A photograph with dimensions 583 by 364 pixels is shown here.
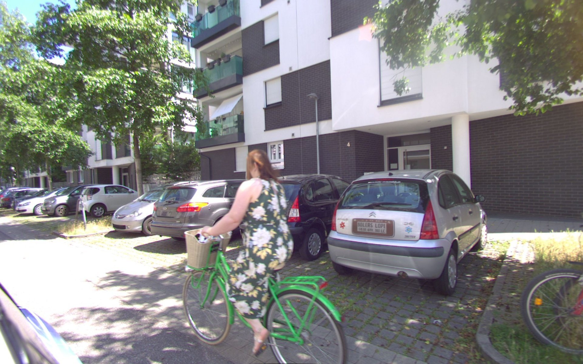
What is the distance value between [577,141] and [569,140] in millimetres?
150

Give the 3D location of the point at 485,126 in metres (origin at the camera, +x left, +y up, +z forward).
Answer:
(-6.45, 1.72, 9.83)

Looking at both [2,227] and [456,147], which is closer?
[456,147]

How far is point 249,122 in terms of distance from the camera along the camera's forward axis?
15.0 meters

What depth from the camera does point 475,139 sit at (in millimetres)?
10085

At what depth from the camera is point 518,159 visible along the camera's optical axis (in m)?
9.08

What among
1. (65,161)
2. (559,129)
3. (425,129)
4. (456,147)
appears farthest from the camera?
(65,161)

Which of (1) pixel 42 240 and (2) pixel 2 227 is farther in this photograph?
(2) pixel 2 227

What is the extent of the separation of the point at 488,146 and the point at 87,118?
12.7 metres

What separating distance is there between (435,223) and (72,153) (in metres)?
21.5

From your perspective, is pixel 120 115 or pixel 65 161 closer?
pixel 120 115

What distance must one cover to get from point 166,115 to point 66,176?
42.6 meters

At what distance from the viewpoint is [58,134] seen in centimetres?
1763

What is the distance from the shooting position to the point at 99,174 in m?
29.3

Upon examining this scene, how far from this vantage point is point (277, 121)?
546 inches

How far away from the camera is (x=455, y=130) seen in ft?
30.4

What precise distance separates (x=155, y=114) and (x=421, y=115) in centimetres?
875

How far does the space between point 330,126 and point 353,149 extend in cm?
139

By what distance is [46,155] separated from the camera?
18.8m

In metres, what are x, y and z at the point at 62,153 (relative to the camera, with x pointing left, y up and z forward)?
(13.51, 1.62, 18.20)

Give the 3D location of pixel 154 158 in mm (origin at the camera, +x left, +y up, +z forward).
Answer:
(10245, 1668, 23383)

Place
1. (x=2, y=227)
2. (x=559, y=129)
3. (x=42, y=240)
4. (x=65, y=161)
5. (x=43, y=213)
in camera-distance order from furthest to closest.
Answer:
1. (x=65, y=161)
2. (x=43, y=213)
3. (x=2, y=227)
4. (x=42, y=240)
5. (x=559, y=129)

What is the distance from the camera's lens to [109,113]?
10.3m
